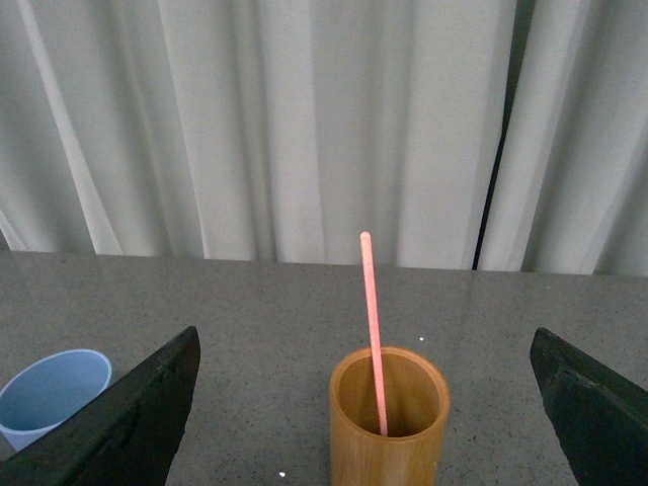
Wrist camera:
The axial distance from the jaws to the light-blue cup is sixteen centimetres.
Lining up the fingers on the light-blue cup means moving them twenty-four centimetres to the left and twenty-one centimetres down.
